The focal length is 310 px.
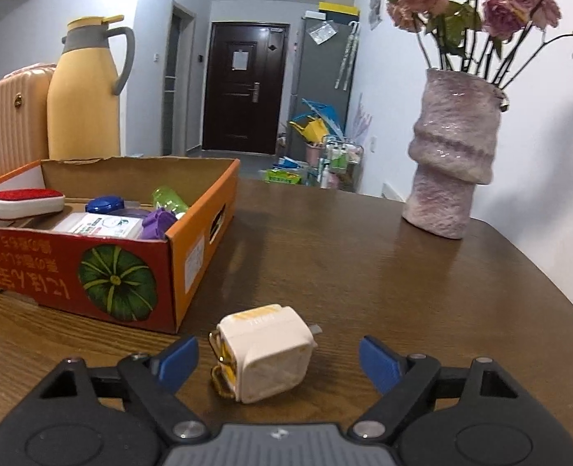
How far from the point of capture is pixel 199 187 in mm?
372

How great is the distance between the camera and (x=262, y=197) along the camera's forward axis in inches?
17.99

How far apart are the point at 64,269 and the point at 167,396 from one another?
0.155 m

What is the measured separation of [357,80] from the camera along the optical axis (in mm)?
2360

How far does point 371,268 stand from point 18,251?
0.315 meters

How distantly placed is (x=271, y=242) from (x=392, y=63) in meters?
1.539

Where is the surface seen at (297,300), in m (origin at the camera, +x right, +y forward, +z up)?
(0.009, 0.239, -0.053)

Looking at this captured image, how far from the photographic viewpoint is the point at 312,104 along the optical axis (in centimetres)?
245.6

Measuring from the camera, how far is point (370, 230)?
1.294 feet

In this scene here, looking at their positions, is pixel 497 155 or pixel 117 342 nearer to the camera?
pixel 117 342

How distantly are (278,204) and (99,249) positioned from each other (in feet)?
0.984

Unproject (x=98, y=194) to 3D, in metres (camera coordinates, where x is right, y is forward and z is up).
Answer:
(-0.267, 0.377, 0.062)

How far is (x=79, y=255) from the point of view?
0.516ft

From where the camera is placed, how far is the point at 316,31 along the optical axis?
8.011 ft

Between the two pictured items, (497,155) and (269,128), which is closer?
(497,155)

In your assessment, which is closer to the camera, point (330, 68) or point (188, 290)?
point (188, 290)

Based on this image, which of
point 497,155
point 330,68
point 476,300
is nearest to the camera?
point 476,300

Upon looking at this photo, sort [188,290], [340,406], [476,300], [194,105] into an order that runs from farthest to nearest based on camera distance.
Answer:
1. [194,105]
2. [476,300]
3. [188,290]
4. [340,406]

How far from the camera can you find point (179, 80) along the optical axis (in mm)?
3533

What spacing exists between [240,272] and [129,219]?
4.29 inches

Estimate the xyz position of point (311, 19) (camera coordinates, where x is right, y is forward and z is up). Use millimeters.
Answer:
(241, 2390, 2046)

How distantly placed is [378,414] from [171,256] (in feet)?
0.448

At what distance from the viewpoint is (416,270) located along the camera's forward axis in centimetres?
31.0
